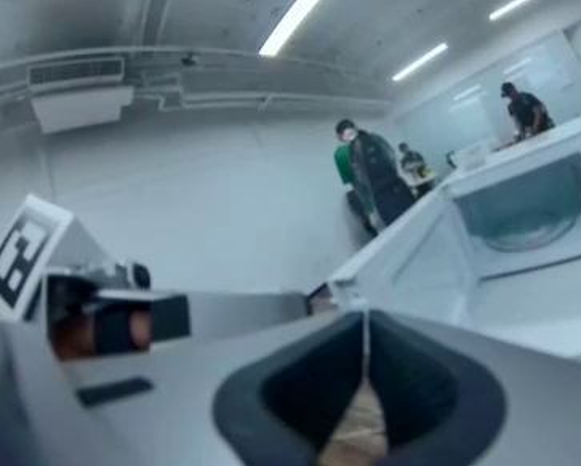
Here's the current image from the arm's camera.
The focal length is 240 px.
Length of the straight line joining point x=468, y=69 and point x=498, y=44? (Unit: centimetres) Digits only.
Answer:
86.4
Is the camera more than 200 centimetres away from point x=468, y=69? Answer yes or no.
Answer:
yes
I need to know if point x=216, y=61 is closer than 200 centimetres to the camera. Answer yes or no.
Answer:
no
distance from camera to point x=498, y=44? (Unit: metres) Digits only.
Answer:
2.630
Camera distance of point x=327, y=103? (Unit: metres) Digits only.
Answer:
4.136
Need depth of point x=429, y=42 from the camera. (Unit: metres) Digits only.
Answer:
3.613
